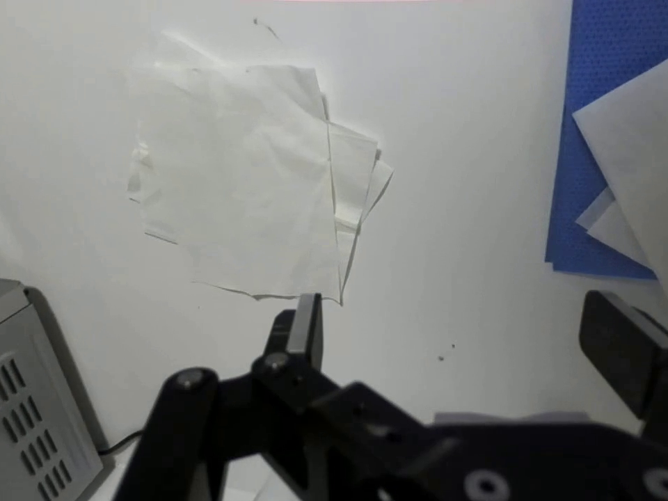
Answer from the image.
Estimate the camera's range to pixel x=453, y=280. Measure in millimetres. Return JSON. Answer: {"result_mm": 376}
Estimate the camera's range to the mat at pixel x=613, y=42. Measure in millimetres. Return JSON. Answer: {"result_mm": 266}
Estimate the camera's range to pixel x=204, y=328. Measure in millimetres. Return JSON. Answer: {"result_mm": 489}
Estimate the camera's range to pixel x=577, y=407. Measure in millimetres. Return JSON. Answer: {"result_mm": 393}
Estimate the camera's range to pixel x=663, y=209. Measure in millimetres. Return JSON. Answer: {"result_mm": 294}
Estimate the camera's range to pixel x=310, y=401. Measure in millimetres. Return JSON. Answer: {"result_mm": 98}
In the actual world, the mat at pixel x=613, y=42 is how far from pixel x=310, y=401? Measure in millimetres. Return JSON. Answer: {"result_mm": 279}
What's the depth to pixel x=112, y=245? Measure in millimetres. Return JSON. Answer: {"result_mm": 476}
